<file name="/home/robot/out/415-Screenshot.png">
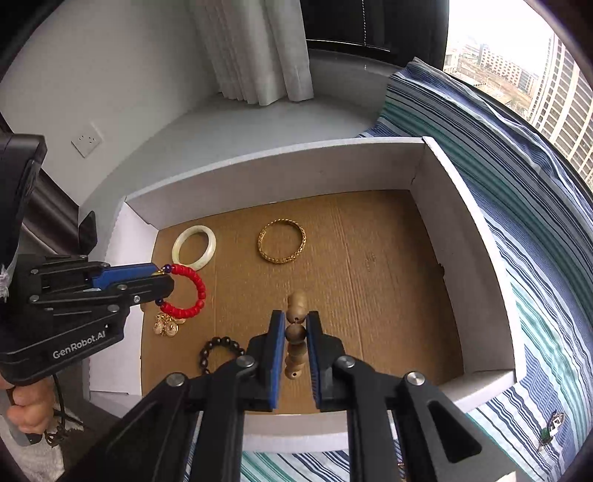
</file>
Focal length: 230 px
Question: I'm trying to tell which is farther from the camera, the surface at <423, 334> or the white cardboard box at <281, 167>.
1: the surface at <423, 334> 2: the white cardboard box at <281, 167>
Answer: 2

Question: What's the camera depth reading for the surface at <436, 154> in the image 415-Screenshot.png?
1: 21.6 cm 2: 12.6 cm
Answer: 1

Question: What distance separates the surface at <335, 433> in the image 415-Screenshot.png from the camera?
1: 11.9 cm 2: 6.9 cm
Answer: 1

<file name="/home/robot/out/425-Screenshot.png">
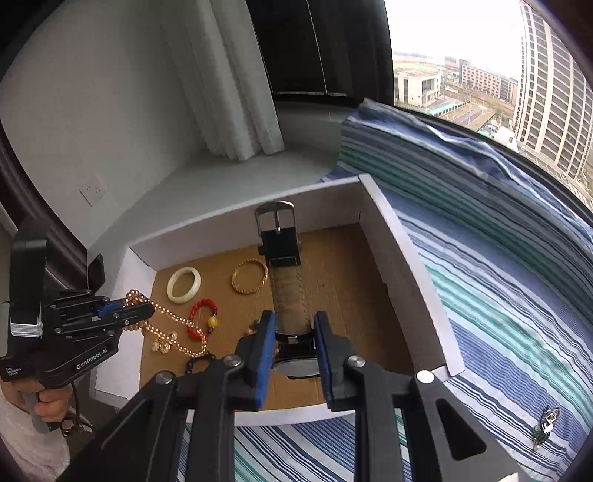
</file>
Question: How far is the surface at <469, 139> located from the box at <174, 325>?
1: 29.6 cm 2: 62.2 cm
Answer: 2

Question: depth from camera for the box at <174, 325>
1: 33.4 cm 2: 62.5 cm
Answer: 1

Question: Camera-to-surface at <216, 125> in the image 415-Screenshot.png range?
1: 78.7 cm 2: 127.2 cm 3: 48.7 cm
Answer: 3

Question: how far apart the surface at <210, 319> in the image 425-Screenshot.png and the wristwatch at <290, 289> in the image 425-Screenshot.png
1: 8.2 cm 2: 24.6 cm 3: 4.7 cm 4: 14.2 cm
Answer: 2

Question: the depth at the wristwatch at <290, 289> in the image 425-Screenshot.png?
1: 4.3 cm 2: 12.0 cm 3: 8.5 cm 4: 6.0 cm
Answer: 2

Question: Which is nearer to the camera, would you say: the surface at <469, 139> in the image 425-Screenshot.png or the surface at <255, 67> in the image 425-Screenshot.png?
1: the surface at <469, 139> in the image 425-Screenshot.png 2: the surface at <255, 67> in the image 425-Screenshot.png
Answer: 1

